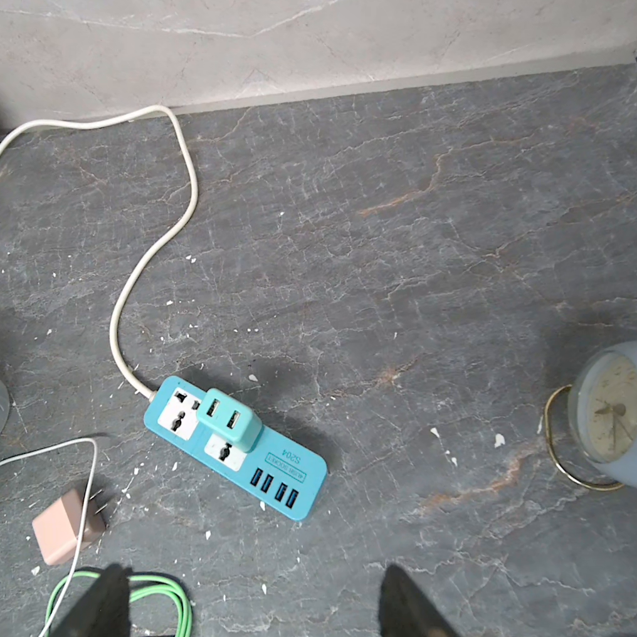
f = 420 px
From the camera's perspective, should a hand pushing the pink cube charger sideways toward the gripper start on its left or right side?
left

Which side edge of the image is the pink cube charger not close to, right or left?
right

